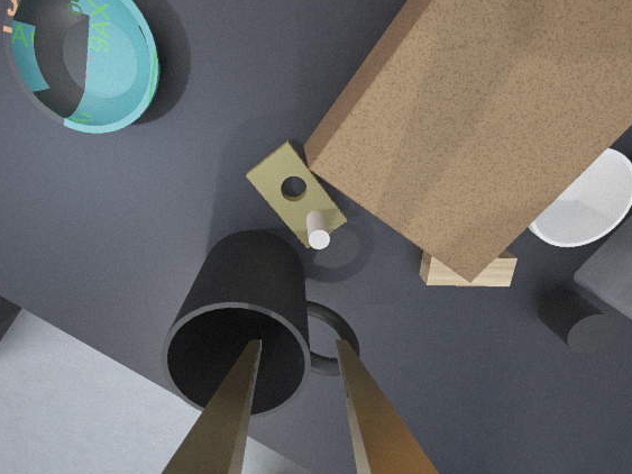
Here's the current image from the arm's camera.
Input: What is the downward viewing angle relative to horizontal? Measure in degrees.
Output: 66
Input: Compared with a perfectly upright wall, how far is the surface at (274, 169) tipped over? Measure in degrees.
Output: 90
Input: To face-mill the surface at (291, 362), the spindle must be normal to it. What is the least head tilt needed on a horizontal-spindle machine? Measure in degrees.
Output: 0
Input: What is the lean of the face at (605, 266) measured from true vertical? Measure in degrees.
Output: 0
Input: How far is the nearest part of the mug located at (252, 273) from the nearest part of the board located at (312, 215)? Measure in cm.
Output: 1.0
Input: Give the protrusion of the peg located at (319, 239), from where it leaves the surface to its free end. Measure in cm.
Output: 3.4
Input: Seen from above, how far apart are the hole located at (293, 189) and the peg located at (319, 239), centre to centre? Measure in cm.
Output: 2.5
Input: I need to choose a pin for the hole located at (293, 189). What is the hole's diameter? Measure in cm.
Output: 1.7
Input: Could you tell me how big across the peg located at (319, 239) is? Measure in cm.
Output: 1.2
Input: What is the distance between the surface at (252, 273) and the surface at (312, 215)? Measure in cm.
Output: 5.8
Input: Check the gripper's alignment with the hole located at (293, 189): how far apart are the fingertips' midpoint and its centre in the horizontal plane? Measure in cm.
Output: 6.1
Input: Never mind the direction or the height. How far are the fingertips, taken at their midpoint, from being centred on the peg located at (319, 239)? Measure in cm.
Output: 4.2
